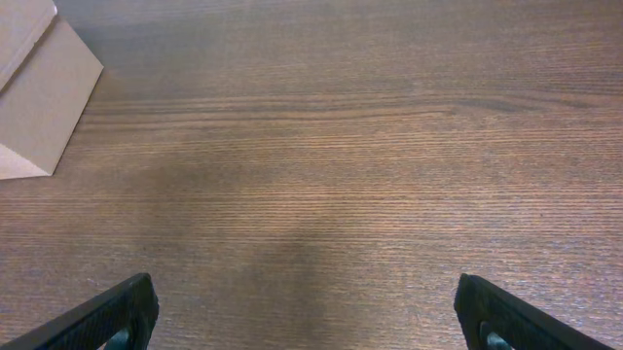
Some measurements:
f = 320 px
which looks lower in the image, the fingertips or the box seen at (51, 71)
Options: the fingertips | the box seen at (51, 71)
the fingertips
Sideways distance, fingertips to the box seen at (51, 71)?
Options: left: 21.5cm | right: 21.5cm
left: 21.5cm
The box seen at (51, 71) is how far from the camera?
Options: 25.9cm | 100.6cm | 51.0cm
25.9cm
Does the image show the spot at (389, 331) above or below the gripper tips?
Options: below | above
below
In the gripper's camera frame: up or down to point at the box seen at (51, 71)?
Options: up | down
up
